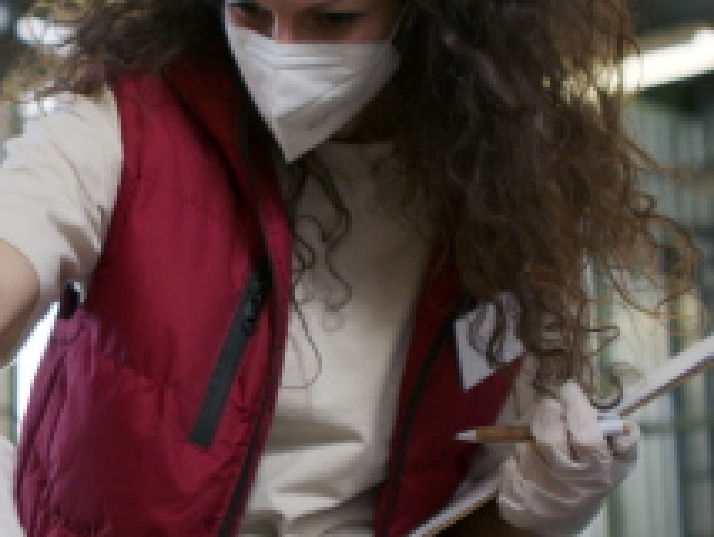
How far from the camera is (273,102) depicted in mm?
1853

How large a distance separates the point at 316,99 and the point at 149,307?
236mm

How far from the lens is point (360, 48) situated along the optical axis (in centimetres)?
186

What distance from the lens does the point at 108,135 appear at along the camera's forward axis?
1.81 metres

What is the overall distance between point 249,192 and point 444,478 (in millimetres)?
312

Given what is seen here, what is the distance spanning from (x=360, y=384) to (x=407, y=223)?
178mm

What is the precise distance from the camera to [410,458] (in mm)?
1885

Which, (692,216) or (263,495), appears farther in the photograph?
(692,216)

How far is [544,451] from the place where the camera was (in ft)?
6.04

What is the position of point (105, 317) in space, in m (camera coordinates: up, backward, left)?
(-0.04, -1.82, 0.22)

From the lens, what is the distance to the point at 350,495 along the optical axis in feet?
6.18

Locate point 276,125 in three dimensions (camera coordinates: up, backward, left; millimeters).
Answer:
(125, -1869, 71)

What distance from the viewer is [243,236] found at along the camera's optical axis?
1.85 meters

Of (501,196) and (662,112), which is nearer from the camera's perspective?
(501,196)

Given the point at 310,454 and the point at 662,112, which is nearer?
the point at 310,454

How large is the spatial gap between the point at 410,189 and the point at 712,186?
31.0ft

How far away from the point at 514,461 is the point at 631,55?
0.50 m

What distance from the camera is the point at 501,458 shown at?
1.98 metres

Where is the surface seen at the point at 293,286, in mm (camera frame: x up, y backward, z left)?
(-17, -1906, 57)

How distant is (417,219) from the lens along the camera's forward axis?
199cm

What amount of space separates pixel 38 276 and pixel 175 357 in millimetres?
149
